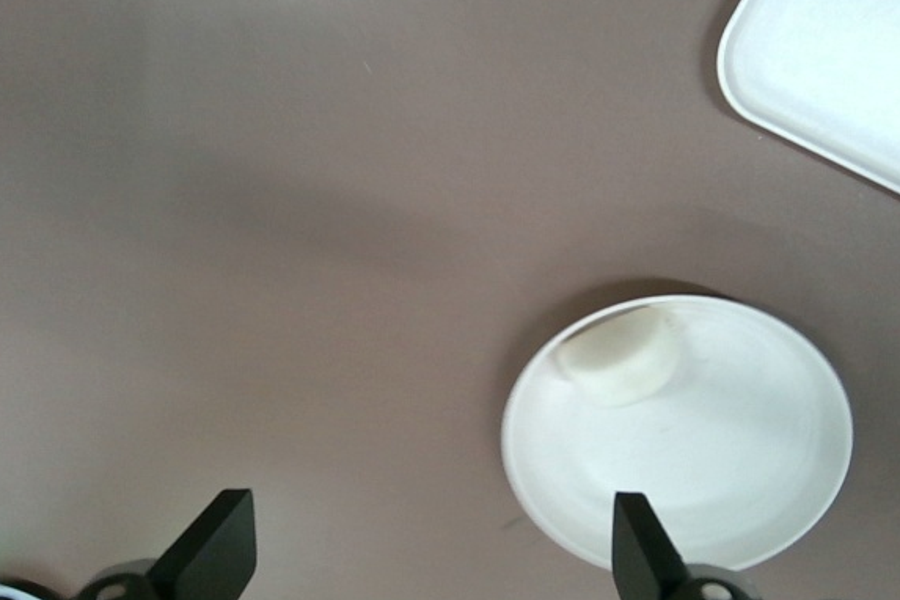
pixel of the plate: (734, 448)
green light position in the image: green light not found
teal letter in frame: 0
